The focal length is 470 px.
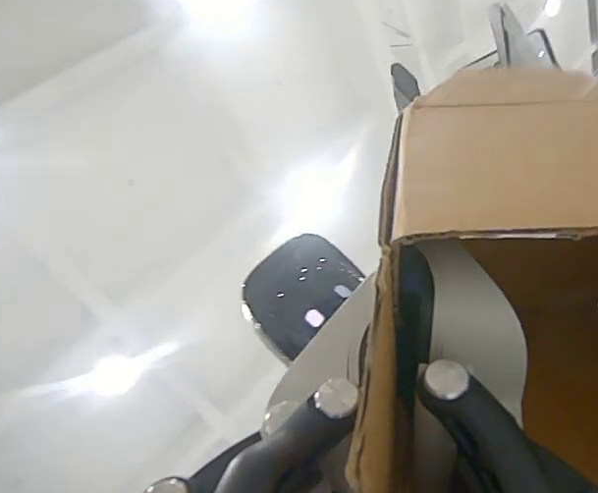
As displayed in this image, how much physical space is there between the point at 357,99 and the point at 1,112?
273.8 cm

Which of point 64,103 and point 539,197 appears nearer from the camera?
point 539,197

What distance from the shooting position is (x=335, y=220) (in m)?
4.34

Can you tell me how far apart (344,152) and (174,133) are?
4.684ft

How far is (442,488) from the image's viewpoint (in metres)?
0.09

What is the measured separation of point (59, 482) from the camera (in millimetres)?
4527

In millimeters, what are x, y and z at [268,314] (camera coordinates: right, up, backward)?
(-30, -85, -601)

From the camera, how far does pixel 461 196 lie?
9.6cm

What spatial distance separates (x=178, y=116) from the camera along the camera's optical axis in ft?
12.79

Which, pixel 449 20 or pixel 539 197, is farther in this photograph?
pixel 449 20

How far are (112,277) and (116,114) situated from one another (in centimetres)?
129.3

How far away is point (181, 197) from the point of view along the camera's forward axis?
4.05 meters

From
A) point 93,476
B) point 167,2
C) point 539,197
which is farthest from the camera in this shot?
point 93,476

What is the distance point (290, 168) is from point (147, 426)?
2694 mm

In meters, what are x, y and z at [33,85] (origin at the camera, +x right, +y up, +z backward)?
(-1.895, 1.167, -3.704)

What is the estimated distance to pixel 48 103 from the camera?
3715 millimetres

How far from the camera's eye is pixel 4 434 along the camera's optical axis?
14.440ft

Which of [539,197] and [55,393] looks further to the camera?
[55,393]

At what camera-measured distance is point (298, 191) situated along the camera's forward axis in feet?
13.86

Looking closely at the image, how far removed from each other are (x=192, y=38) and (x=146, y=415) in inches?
127.78

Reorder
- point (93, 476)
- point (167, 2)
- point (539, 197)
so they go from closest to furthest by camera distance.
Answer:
point (539, 197) < point (167, 2) < point (93, 476)

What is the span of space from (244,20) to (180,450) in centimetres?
380.1

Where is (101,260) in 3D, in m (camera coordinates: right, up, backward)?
(-1.551, -0.113, -4.053)
